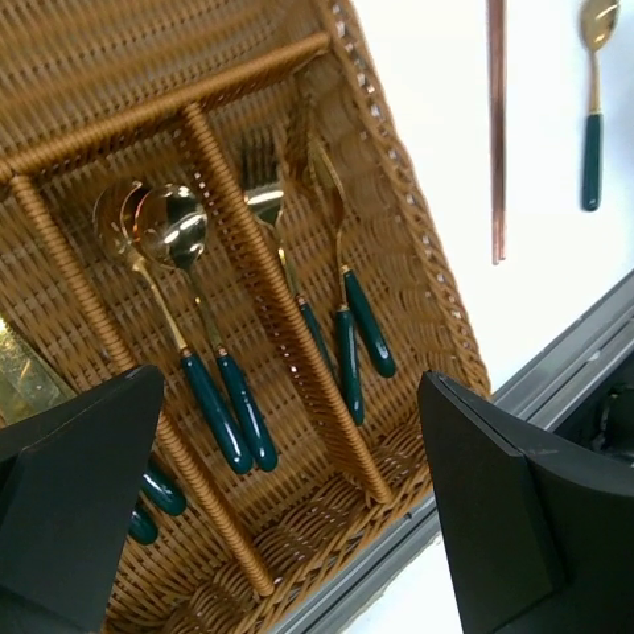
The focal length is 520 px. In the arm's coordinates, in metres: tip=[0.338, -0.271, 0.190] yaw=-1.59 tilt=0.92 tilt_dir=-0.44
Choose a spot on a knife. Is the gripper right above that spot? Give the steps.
Knife: at (23, 386)
Going straight down, the gripper lands at: (158, 333)
Offset right in the image ~ -0.070 m
Offset up in the image ~ -0.024 m
Image right, in the arm's axes = (cos(yaw), sin(yaw)) = (cos(-1.59), sin(-1.59)) = (-0.019, -1.000)
Image up, in the arm's axes = (-sin(yaw), cos(yaw)) = (1.000, -0.019)
Move = offset right * image right + offset up * image up = -0.070 * (-0.019, -1.000) + (-0.024) * (1.000, -0.019) = (-0.023, 0.070) m
New position = tip + move = (0.338, -0.271) + (-0.023, 0.070) = (0.315, -0.201) m
Length of the move = sqrt((-0.023)**2 + 0.070**2) = 0.074 m
Lined up (within 0.02 m)? 0.074 >= 0.02, so no
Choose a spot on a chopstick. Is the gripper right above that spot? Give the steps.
Chopstick: at (495, 73)
Going straight down, the gripper lands at: (158, 333)
Offset right in the image ~ 0.261 m
Offset up in the image ~ 0.194 m
Image right, in the arm's axes = (cos(yaw), sin(yaw)) = (cos(-1.59), sin(-1.59)) = (-0.019, -1.000)
Image up, in the arm's axes = (-sin(yaw), cos(yaw)) = (1.000, -0.019)
Move = offset right * image right + offset up * image up = 0.261 * (-0.019, -1.000) + 0.194 * (1.000, -0.019) = (0.189, -0.265) m
New position = tip + move = (0.338, -0.271) + (0.189, -0.265) = (0.527, -0.536) m
Length of the move = sqrt(0.189**2 + (-0.265)**2) = 0.325 m
Lined up (within 0.02 m)? 0.325 >= 0.02, so no
